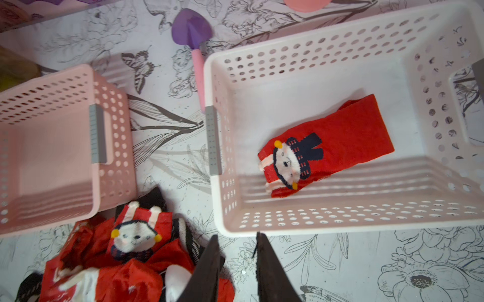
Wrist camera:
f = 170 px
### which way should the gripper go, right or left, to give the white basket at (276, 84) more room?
left

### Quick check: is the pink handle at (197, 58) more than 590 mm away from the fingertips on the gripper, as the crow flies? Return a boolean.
False

